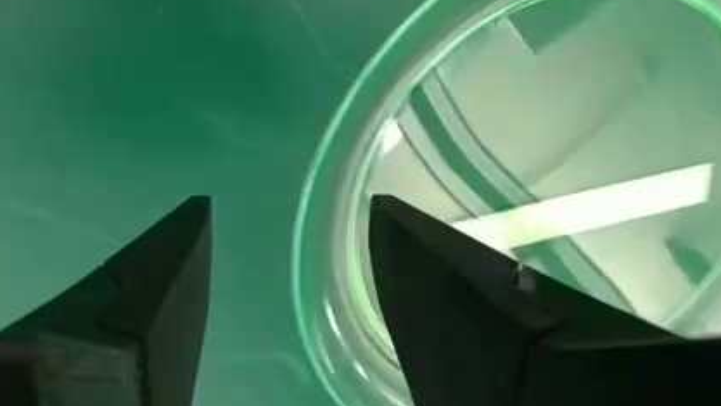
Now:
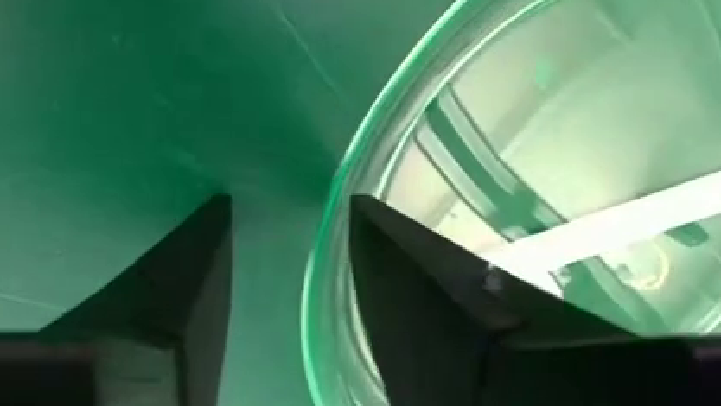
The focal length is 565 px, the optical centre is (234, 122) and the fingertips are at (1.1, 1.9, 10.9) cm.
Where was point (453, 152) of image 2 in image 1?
[428, 130]
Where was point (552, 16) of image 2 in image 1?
[519, 21]
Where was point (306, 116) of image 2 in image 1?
[309, 90]
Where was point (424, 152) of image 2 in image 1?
[400, 128]
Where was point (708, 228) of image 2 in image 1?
[668, 220]
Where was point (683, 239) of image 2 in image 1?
[647, 227]
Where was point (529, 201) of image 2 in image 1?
[500, 180]
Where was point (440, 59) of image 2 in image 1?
[421, 49]
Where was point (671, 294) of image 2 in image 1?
[638, 275]
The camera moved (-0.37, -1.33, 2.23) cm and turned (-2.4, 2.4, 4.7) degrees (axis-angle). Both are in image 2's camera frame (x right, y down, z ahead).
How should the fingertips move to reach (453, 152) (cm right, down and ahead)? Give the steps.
In image 1: (428, 130)
Lens distortion: small
Corrected for the turn = (428, 130) rotated by (2.4, -2.4, -4.7) degrees = (401, 92)
Parallax in y = 92 - 152 = -60 px
Pixels from centre = 92 - 122 = -30 px
Depth = (focal length · move down - pixels from centre · move ahead) / parallax = (565 · (-1.33) - (-30) · 2.23) / (-60) = (-751.45 - (-66.9)) / (-60) = -684.55 / (-60) = 11.4 cm
Right of the camera = (x - centre x) · depth / focal length = (453 - 234) · 11.4 / 565 = 4.4 cm
Down from the camera = (y - centre y) · depth / focal length = (152 - 122) · 11.4 / 565 = 0.6 cm
From the fingertips = (right, down, depth) - fingertips = (4.4, 0.6, 11.4) - (1.1, 1.9, 10.9) = (3.3, -1.3, 0.5) cm
Would closing now pinch that exact spot? maybe
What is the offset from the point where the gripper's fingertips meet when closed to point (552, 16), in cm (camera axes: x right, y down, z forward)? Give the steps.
In image 1: (519, 21)
Lens distortion: small
Corrected for the turn = (519, 21) rotated by (2.4, -2.4, -4.7) degrees = (482, -23)
Parallax in x = 482 - 552 = -70 px
Pixels from centre = 482 - 234 = 248 px
Depth = (focal length · move right - pixels from centre · move ahead) / parallax = (565 · (-0.37) - 248 · 2.23) / (-70) = (-209.05 - 553.04) / (-70) = -762.09 / (-70) = 10.9 cm
Right of the camera = (x - centre x) · depth / focal length = (552 - 234) · 10.9 / 565 = 6.1 cm
Down from the camera = (y - centre y) · depth / focal length = (16 - 122) · 10.9 / 565 = -2.0 cm
From the fingertips = (right, down, depth) - fingertips = (6.1, -2.0, 10.9) - (1.1, 1.9, 10.9) = (5.0, -3.9, 0.0) cm
Would closing now pinch that exact spot? no
